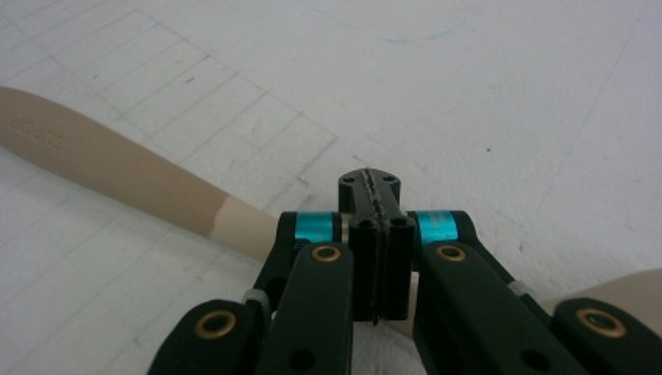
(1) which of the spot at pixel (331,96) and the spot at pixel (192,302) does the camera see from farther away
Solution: spot at pixel (331,96)
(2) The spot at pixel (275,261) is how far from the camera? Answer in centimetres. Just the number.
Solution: 7.6
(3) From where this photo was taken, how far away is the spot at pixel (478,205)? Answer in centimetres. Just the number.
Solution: 12.0
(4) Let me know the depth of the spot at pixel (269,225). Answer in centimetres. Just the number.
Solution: 10.5
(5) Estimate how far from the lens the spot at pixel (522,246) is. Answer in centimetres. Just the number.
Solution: 11.2
